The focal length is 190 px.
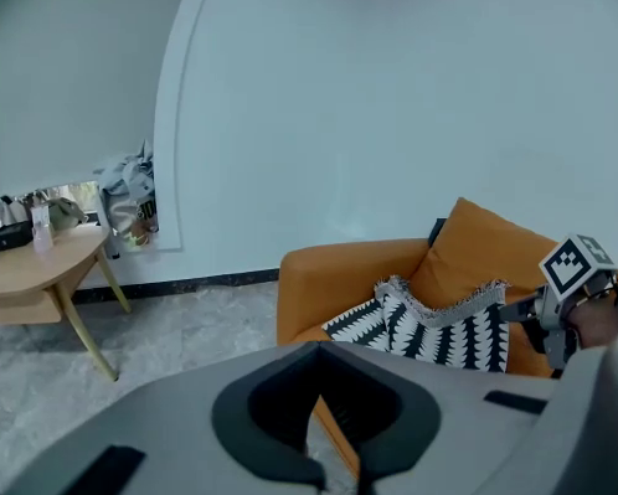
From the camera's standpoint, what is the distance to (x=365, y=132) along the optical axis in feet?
3.200

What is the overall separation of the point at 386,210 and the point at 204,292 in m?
1.121

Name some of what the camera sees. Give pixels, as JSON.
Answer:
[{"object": "table", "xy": [20, 276]}]

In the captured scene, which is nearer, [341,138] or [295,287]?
[295,287]

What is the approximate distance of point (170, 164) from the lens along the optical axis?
695 millimetres

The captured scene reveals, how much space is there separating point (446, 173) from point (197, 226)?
3.931ft

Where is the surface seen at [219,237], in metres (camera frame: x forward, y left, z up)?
(0.947, 0.479, 0.054)

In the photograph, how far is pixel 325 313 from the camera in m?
0.452

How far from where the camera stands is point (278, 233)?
109.6cm

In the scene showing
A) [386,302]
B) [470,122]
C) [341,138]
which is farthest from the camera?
[341,138]

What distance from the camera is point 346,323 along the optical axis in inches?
17.41

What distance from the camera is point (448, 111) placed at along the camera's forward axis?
23.49 inches

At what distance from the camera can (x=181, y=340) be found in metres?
0.689

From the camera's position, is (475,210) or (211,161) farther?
(211,161)

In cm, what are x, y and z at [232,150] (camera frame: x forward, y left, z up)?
(80.1, 36.2, 45.8)

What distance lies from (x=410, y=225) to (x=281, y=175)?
0.713 meters

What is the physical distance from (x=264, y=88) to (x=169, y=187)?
0.641 m

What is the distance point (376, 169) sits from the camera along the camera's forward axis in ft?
3.094
